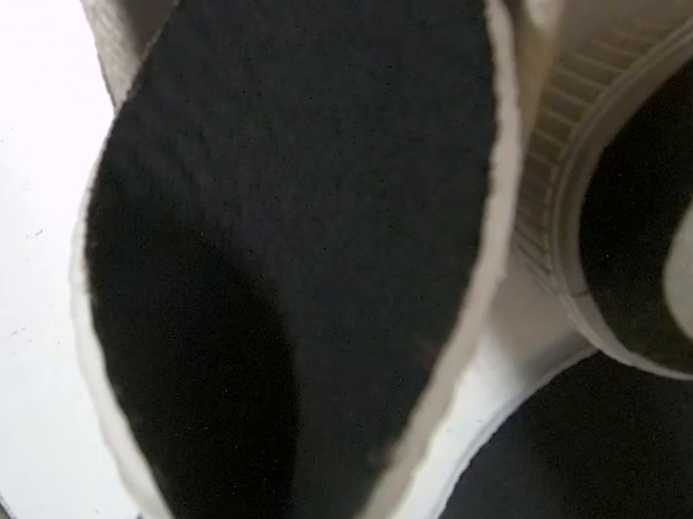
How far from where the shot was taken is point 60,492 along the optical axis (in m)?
0.225

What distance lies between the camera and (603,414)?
20.0 cm

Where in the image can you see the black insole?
[295,191]

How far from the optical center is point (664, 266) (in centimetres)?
12.1

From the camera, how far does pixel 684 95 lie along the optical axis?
12.4 centimetres

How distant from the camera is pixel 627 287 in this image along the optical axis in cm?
13.0

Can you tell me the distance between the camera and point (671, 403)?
0.199 metres

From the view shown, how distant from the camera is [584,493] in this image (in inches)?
8.21
